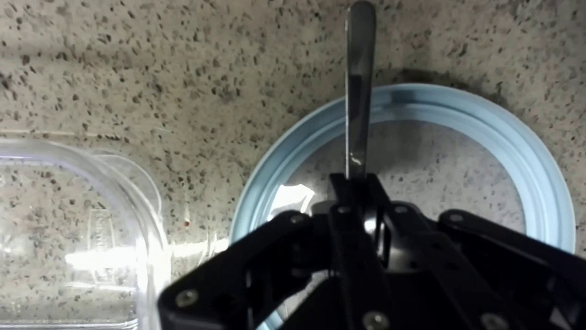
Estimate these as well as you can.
- real distance the spoon at x=360, y=83 to the point at x=298, y=124: 0.041 m
- the spoon at x=360, y=83 range from camera: 0.148 m
- Distance (the point at x=56, y=61, the point at x=117, y=170): 0.060 m
- camera-to-point at x=45, y=188 distance: 0.176 m
- the point at x=56, y=61 compared to the point at x=425, y=251, nearer: the point at x=425, y=251
